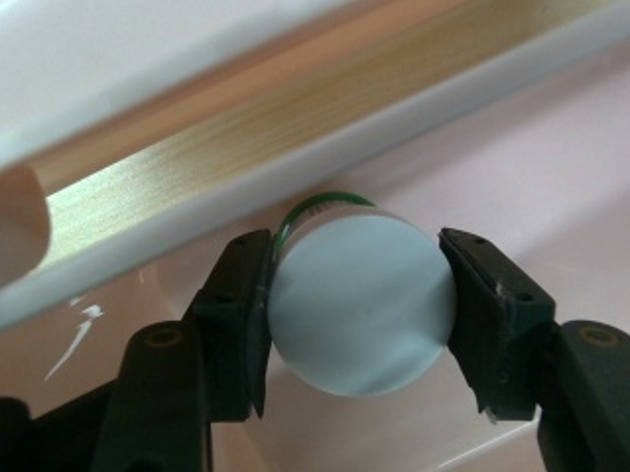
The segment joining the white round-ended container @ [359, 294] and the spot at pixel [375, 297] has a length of 0.3 centimeters.
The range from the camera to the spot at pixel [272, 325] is 8.9 centimeters.
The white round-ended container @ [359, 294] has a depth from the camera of 8.8 centimeters.
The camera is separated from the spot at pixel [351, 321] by 8.9 centimeters.
